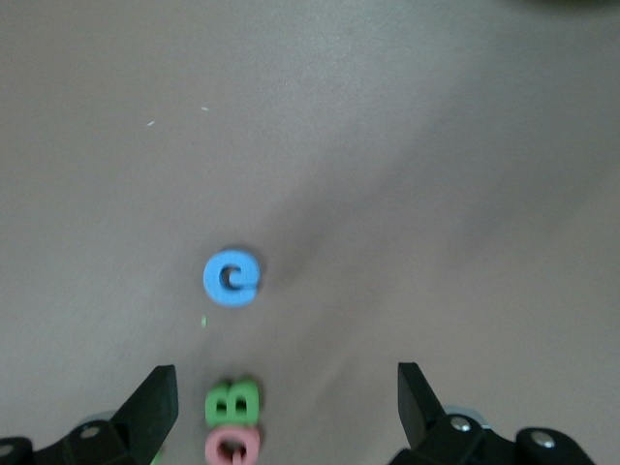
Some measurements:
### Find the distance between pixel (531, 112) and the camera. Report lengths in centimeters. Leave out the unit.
21.1

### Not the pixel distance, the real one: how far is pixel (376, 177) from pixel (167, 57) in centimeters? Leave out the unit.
13.4

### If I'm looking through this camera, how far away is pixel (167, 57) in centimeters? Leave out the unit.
20.4

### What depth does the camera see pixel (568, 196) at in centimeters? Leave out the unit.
21.8

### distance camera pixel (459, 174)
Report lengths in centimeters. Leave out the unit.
21.5

